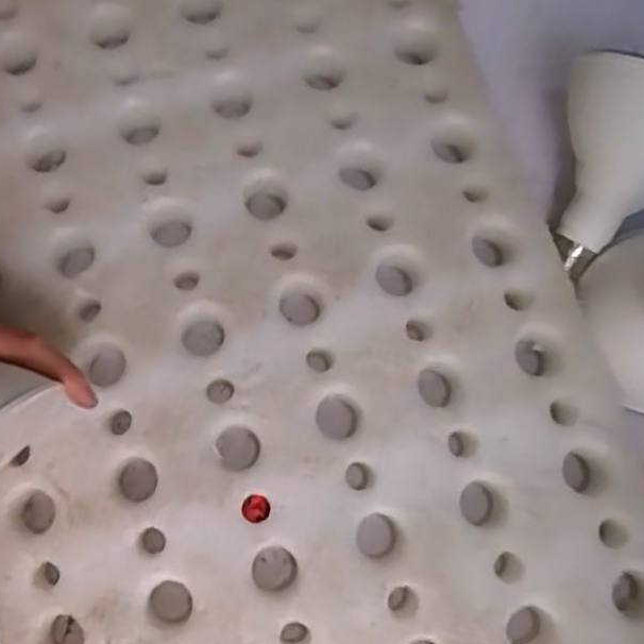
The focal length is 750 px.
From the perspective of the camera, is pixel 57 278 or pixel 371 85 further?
pixel 371 85

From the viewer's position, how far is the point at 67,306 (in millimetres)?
435

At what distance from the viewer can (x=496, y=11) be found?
1.783ft

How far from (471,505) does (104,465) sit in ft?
0.722

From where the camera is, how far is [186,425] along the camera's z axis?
426 mm

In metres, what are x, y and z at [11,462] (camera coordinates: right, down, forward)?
(-0.181, 0.082, 0.416)

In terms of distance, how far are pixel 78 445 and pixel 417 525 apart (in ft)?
0.641

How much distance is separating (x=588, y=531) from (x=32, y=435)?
12.32 inches

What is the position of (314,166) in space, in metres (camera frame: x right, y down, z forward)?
(-0.008, -0.095, 0.465)

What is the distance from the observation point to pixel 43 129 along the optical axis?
1.506 ft

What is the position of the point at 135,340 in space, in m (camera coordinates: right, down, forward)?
(-0.111, 0.011, 0.431)

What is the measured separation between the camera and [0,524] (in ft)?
1.330

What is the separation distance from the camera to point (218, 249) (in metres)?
0.453

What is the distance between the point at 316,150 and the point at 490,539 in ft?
0.814

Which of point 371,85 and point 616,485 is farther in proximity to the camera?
point 371,85

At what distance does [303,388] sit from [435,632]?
0.149 meters

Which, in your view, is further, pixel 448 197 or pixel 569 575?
pixel 448 197

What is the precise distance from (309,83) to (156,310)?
178 mm

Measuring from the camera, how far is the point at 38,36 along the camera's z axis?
46.9cm

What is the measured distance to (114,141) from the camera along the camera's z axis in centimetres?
46.4

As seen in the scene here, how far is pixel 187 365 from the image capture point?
0.432 meters
